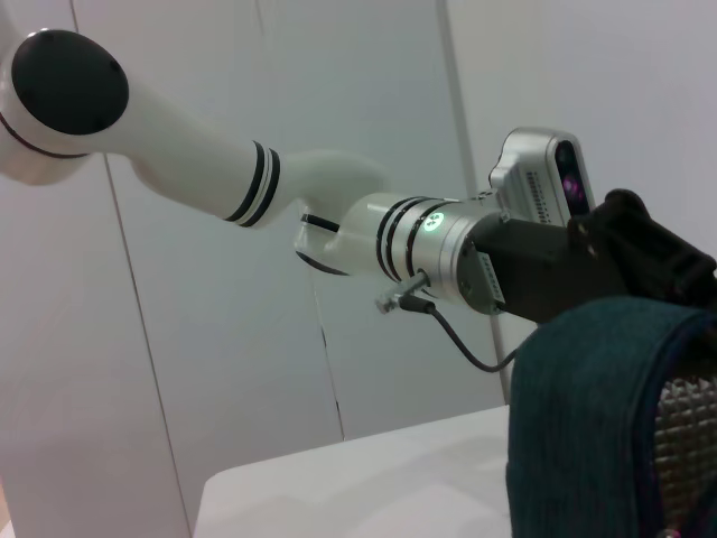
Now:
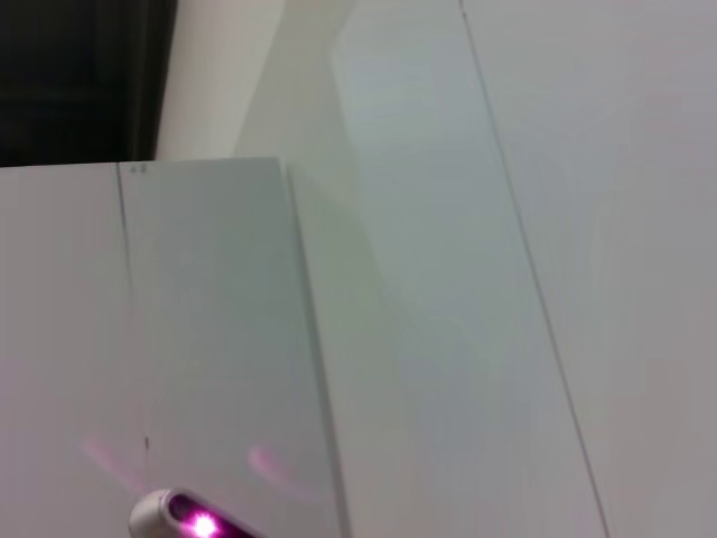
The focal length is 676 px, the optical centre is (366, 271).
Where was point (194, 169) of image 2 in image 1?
out of view
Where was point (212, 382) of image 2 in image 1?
[345, 91]
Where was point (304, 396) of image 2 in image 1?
[438, 103]
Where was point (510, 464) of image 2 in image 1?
[675, 142]
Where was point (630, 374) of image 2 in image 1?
out of view
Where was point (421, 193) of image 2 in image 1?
out of view
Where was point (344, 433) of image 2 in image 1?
[481, 137]
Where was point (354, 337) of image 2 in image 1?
[496, 30]
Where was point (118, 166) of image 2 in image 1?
out of view
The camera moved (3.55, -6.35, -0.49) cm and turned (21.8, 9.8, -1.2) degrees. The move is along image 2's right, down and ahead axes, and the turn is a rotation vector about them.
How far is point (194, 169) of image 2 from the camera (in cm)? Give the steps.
Same point in image 1: out of view, so can't triangulate
Depth by eye ≈ 155.6 cm
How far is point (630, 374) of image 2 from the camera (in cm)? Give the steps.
Same point in image 1: out of view, so can't triangulate
Depth by eye ≈ 61.7 cm
